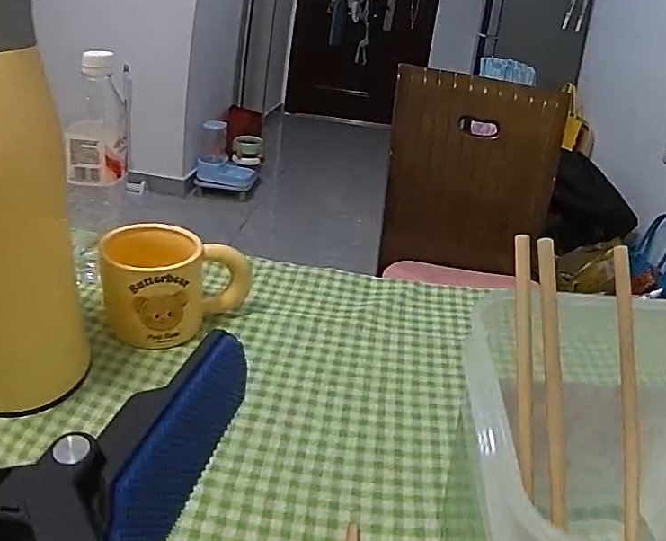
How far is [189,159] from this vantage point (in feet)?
8.96

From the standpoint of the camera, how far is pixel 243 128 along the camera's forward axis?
120.17 inches

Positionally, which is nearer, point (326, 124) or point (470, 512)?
point (470, 512)

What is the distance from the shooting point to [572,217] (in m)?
1.74

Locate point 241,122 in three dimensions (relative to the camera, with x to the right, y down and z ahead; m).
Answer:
(-0.541, -0.813, 3.050)

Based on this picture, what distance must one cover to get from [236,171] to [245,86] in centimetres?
106.4

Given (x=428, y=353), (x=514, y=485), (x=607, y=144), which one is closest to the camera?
(x=514, y=485)

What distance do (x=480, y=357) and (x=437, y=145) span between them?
41.19 inches

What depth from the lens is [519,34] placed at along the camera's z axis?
2.65 metres

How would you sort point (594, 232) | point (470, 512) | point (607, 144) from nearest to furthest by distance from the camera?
1. point (470, 512)
2. point (594, 232)
3. point (607, 144)

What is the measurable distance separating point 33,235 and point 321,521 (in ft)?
0.85

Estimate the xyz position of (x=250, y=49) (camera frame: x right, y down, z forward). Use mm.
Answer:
(-618, -1472, 3574)

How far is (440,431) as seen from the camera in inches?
16.27

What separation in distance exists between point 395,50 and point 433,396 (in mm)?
4389

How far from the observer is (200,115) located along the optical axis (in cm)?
279.7

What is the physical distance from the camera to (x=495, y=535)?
14.9cm

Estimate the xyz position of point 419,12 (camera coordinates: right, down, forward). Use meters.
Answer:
(0.660, -2.136, 4.203)

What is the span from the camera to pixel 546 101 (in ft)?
3.70

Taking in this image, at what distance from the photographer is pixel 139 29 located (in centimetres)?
239.1

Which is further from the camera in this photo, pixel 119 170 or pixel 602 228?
pixel 602 228

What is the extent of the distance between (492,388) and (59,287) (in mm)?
322

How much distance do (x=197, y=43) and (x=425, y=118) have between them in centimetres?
176.3
